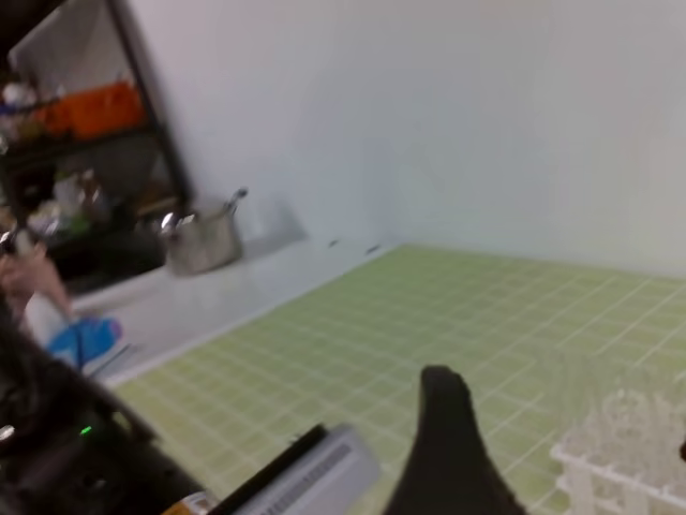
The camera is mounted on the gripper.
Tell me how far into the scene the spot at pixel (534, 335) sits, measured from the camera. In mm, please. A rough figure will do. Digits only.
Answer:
803
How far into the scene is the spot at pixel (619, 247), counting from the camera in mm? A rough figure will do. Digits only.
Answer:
930
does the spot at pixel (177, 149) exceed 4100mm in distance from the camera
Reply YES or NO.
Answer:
NO
